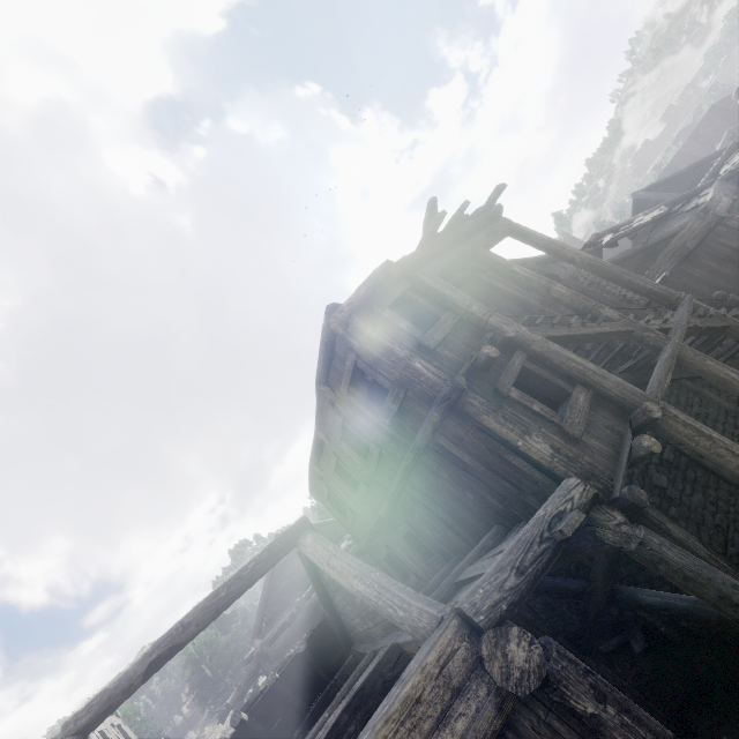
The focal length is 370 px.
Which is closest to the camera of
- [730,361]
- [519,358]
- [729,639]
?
[519,358]

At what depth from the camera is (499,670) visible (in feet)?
11.3

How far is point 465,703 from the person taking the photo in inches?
131

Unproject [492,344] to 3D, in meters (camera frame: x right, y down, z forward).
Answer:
(2.47, -0.50, 7.42)

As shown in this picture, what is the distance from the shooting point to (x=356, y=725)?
15.9 feet

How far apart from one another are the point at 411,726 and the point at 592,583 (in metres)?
4.76

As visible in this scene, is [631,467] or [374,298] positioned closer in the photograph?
[631,467]

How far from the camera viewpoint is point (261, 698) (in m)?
8.47

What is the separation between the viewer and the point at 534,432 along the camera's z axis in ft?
19.4

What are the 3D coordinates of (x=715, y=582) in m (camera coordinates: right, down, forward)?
(3.97, 2.45, 4.25)

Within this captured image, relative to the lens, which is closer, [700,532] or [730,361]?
[700,532]

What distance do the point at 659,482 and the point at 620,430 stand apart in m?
3.05

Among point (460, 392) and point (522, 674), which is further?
point (460, 392)

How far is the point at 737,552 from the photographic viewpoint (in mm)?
7230

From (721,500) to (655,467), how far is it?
1386 millimetres

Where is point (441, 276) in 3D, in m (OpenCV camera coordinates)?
(1.65, -2.12, 8.43)

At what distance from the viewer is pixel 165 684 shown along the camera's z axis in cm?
7519

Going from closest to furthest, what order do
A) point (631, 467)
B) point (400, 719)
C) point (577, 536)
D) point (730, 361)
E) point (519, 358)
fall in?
1. point (400, 719)
2. point (577, 536)
3. point (631, 467)
4. point (519, 358)
5. point (730, 361)

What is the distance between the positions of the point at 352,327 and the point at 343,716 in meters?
5.85

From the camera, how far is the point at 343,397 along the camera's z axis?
8.71 meters

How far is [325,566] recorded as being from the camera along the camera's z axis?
6.66m

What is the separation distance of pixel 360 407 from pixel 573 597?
220 inches

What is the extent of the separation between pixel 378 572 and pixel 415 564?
20.5 feet
